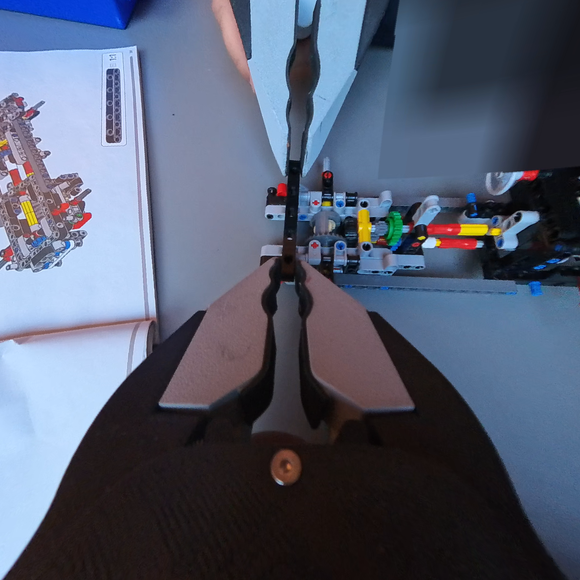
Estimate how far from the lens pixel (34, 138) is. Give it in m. 0.190 meters
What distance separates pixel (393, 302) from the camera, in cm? 18.1 centimeters
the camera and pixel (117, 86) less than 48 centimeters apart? yes
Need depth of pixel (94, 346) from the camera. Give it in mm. 137 millimeters
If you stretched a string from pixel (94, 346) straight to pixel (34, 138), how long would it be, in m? 0.175 meters
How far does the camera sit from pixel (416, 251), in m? 0.174 meters
